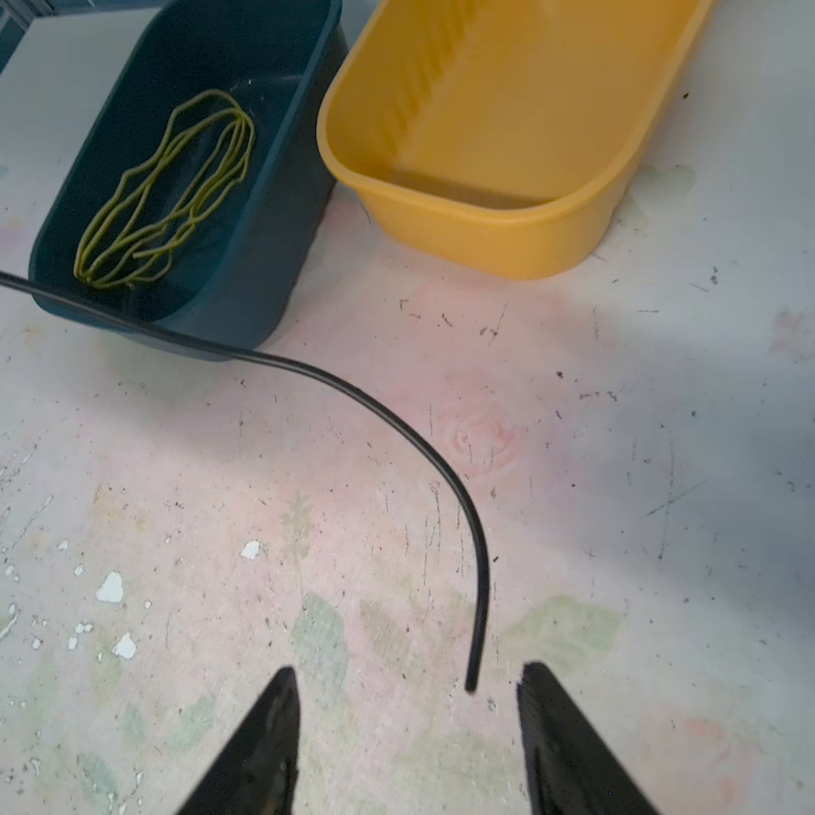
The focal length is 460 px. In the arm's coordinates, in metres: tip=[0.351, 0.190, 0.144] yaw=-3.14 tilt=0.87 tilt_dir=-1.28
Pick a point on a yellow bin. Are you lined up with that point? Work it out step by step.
Yellow bin: pixel (494, 106)
Where the gripper would land if lowered straight down: (488, 645)
Error right in the picture ≈ 0.025 m
Error up in the picture ≈ 0.293 m
Picture right, in the arm's axes = (cos(yaw), sin(yaw)) = (cos(-3.14), sin(-3.14)) = (-1.000, -0.002)
Picture up, in the arm's axes = (-sin(yaw), cos(yaw)) = (0.002, -1.000)
Move = error right · picture right + error up · picture up = 0.025 · (-1.000, -0.002) + 0.293 · (0.002, -1.000) = (-0.024, -0.293) m
Goal = tip + move = (0.351, 0.190) + (-0.024, -0.293) = (0.327, -0.103) m
Distance to move = √((-0.024)² + (-0.293)²) = 0.294 m
Lined up (within 0.02 m)? 0.294 ≥ 0.02, so no
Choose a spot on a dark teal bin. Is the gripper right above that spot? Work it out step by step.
Dark teal bin: pixel (263, 49)
Where the gripper would land if lowered straight down: (488, 645)
Error right in the picture ≈ -0.135 m
Error up in the picture ≈ 0.381 m
Picture right, in the arm's axes = (cos(yaw), sin(yaw)) = (cos(-3.14), sin(-3.14)) = (-1.000, -0.002)
Picture up, in the arm's axes = (-sin(yaw), cos(yaw)) = (0.002, -1.000)
Move = error right · picture right + error up · picture up = -0.135 · (-1.000, -0.002) + 0.381 · (0.002, -1.000) = (0.136, -0.381) m
Goal = tip + move = (0.351, 0.190) + (0.136, -0.381) = (0.487, -0.191) m
Distance to move = √(0.136² + (-0.381)²) = 0.405 m
Lined up (within 0.02 m)? 0.405 ≥ 0.02, so no
